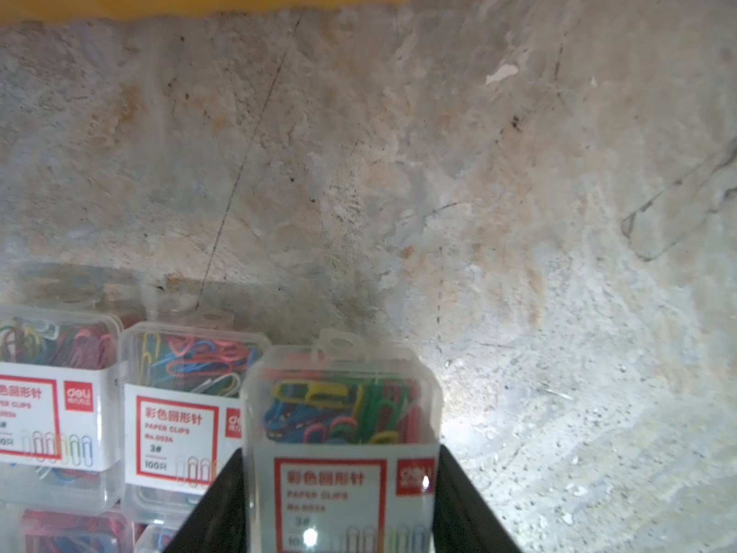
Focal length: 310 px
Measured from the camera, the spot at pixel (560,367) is 136 mm away.
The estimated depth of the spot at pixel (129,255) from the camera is 117 mm.
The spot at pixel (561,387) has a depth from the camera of 138 mm.
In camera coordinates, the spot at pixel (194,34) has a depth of 109 mm.
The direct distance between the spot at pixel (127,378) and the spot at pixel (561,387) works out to 170 mm.
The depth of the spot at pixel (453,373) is 134 mm.
